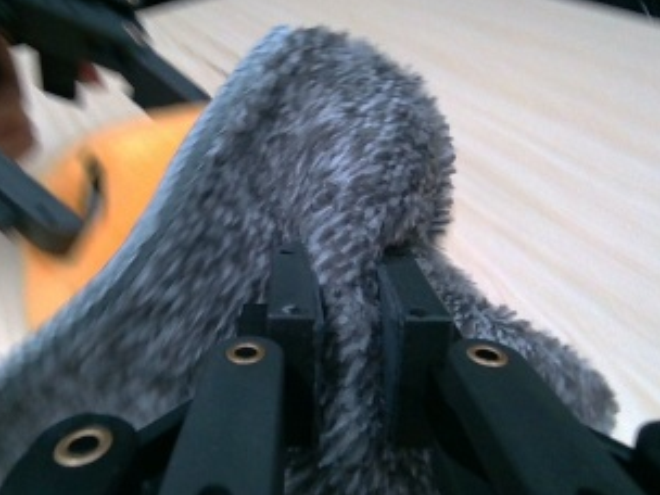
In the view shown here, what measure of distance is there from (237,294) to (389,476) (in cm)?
4.4

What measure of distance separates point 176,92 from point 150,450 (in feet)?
0.46

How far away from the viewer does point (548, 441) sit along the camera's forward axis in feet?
0.17

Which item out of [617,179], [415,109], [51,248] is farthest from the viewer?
[617,179]

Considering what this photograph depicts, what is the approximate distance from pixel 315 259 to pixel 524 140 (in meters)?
0.26

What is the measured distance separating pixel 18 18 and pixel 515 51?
14.40 inches

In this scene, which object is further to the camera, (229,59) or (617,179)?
(229,59)

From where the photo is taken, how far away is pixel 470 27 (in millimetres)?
439

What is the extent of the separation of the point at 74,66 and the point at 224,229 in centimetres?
13.1

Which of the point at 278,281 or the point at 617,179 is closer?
the point at 278,281

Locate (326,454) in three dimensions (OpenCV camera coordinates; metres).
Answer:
(-0.001, 0.035, 0.079)

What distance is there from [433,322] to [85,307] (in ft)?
0.21

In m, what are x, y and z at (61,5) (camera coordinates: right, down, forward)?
(-0.098, -0.089, 0.163)

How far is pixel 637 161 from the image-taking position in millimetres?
291

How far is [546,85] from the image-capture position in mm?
358

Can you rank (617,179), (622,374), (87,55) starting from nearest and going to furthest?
(87,55)
(622,374)
(617,179)

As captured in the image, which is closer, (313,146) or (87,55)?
(313,146)

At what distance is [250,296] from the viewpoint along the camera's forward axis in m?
0.10

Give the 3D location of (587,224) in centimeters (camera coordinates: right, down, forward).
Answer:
(13.2, -1.2, 25.4)

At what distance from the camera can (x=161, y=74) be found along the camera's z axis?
16.9 cm

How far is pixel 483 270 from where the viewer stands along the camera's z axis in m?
0.23

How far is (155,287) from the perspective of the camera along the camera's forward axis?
0.299 ft

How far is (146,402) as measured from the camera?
0.09 metres
